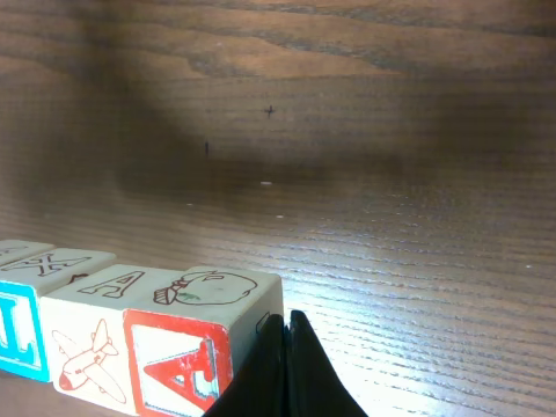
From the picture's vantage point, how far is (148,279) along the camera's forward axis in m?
0.11

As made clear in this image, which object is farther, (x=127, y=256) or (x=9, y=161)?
(x=9, y=161)

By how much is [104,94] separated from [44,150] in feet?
0.18

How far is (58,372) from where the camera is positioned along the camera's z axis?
0.10 metres

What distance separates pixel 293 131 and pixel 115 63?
11.5 centimetres

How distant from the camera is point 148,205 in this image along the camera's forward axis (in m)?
0.21

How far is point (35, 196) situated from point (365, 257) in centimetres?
20.3

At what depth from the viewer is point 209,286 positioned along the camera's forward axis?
3.99 inches

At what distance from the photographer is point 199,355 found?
0.275 feet

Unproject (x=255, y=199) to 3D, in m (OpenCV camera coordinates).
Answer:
(-0.011, -0.004, 0.186)

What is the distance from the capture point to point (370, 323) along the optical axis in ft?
0.56

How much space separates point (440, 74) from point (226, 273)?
12.4 centimetres

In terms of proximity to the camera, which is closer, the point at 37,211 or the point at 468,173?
the point at 468,173

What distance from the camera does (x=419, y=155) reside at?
162mm

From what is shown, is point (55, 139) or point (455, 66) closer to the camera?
point (455, 66)

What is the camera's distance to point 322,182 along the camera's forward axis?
0.17 meters

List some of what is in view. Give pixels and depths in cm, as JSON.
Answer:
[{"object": "red A-lettered block", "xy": [183, 361], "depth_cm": 8.6}]

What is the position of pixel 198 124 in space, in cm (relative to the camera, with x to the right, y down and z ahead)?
(-4.1, -4.4, 19.6)
